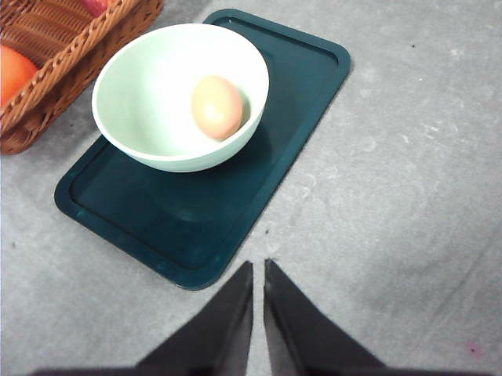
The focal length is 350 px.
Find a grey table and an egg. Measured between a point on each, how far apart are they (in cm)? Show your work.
Grey table: at (408, 196), depth ≈ 28.2 cm
Egg: at (217, 106), depth ≈ 28.3 cm
Offset across the image ≈ 16.7 cm
Depth offset = 28.3 − 28.2 = 0.1 cm
Straight-line distance = √(offset across the image² + depth offset²) = √(16.7² + 0.1²) = 16.7 cm
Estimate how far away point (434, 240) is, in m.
0.266
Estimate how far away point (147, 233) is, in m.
0.280
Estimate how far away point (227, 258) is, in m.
0.264
